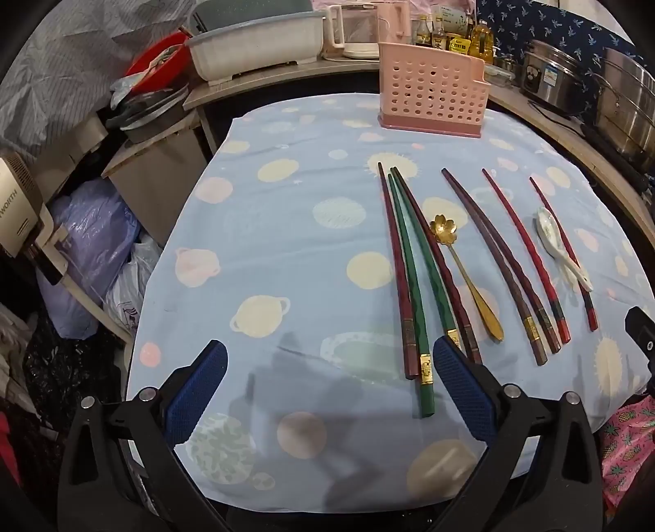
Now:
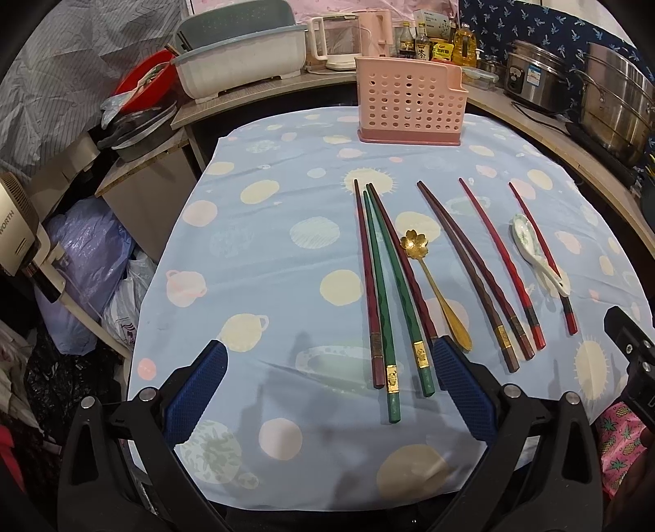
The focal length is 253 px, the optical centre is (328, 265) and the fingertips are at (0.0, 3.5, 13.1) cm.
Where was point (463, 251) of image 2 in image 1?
[491, 240]
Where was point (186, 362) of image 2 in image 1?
[186, 362]
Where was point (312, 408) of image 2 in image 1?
[336, 401]
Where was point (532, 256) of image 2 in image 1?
[556, 249]
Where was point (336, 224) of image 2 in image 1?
[361, 205]
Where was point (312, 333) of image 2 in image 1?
[337, 318]
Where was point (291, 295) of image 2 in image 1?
[315, 277]
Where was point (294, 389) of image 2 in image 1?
[317, 380]
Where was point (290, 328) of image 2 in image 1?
[313, 313]
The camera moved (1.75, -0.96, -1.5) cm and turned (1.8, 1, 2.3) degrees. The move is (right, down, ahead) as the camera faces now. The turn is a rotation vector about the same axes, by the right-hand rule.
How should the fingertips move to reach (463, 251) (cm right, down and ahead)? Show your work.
Match in image 1: (491, 240)
Lens distortion: too large to triangulate
Depth by eye ≈ 21.6 cm
Right of the camera ≈ 12.9 cm
Down from the camera ≈ -1.4 cm
Offset = (right, down, depth) − fingertips = (12.9, -1.4, 21.6) − (0.0, 3.5, 13.1) = (12.9, -4.9, 8.5) cm
Between the fingers? no
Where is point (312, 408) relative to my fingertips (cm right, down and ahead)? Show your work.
Match in image 1: (336, 401)
Lens distortion: too large to triangulate
Depth by eye ≈ 14.8 cm
Right of the camera ≈ -1.1 cm
Down from the camera ≈ 9.5 cm
Offset = (right, down, depth) − fingertips = (-1.1, 9.5, 14.8) − (0.0, 3.5, 13.1) = (-1.1, 6.0, 1.7) cm
Between the fingers? no
